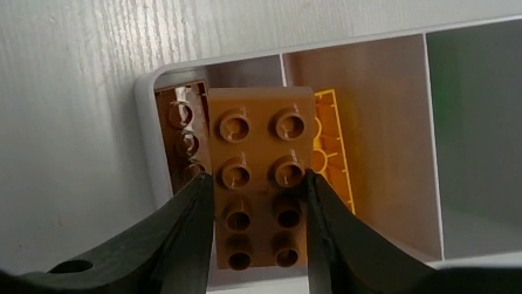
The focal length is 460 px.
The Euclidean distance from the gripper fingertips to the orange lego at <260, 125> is 2.3 cm.
